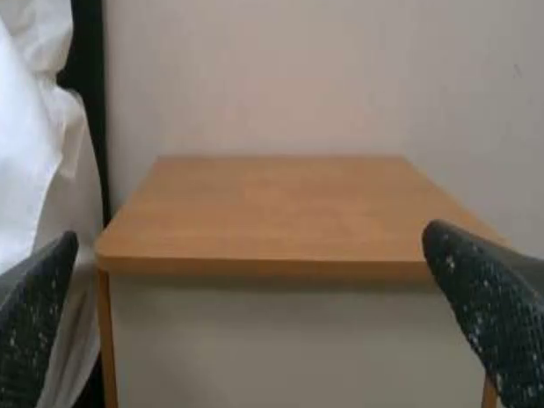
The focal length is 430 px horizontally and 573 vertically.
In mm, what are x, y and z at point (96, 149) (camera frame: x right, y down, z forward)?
(-289, -67, 675)

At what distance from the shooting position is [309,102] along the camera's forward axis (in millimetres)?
718

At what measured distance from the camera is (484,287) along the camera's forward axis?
0.106m

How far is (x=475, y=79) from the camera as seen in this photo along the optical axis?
73.5 cm

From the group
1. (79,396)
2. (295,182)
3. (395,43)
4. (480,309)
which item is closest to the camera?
(480,309)

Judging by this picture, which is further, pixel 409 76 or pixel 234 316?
pixel 409 76

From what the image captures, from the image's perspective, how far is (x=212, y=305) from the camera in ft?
1.410

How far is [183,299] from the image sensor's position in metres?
0.427

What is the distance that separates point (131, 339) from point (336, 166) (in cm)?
37.8

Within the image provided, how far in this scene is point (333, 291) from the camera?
0.430 meters

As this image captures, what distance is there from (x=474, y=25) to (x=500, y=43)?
4.9cm

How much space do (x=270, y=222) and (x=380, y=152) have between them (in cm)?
33.0

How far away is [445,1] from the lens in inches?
27.67

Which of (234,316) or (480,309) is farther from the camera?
(234,316)

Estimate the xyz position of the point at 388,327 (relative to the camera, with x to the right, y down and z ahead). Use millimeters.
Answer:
(112, 91, 440)

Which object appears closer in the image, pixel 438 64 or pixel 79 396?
pixel 79 396

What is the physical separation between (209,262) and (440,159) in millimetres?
502

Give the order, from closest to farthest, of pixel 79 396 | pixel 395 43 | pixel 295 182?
1. pixel 79 396
2. pixel 295 182
3. pixel 395 43

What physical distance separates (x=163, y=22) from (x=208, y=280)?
1.257 feet

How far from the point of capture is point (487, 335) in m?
0.105

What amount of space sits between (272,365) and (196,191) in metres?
0.209

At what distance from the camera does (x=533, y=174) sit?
30.68 inches

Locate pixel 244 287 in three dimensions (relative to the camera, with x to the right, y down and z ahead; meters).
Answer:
(-0.028, 0.062, 0.426)
